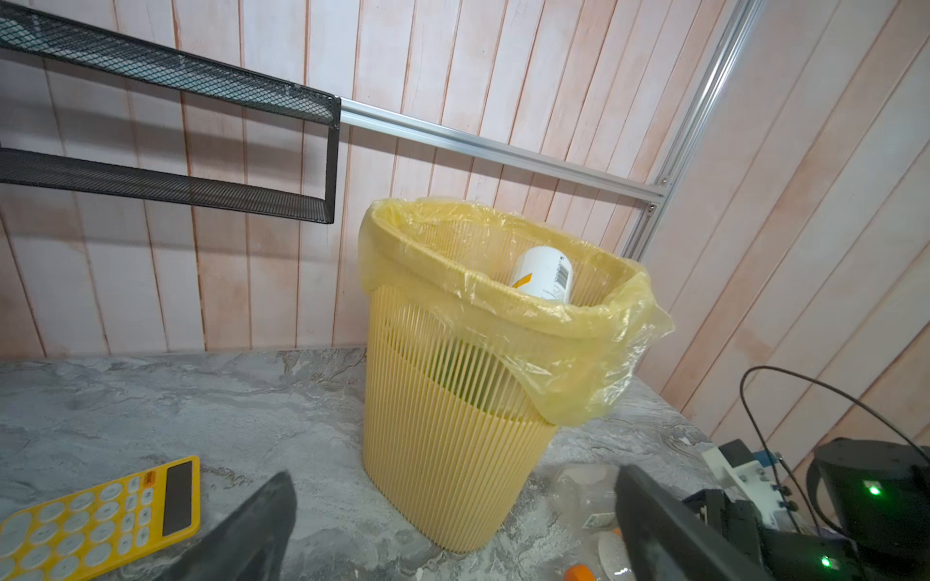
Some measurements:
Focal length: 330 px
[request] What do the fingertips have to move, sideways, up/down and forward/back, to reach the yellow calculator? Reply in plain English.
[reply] To touch the yellow calculator, the robot must shift its gripper 0.315 m left, 0.214 m down and 0.126 m forward.
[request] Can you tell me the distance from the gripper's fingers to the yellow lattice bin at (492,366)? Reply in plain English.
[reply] The gap between the jaw tips and the yellow lattice bin is about 0.146 m.
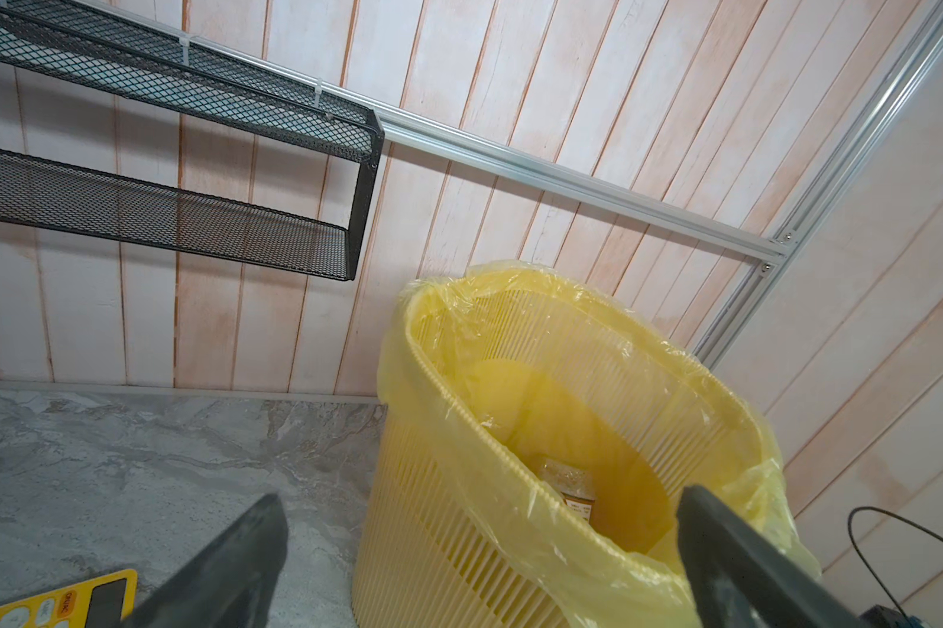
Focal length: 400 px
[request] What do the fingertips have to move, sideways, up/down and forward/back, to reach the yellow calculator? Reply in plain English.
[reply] To touch the yellow calculator, the robot must shift its gripper 0.300 m left, 0.258 m down and 0.107 m forward.
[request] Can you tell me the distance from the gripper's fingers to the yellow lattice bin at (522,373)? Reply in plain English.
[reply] The gap between the jaw tips and the yellow lattice bin is about 0.345 m.
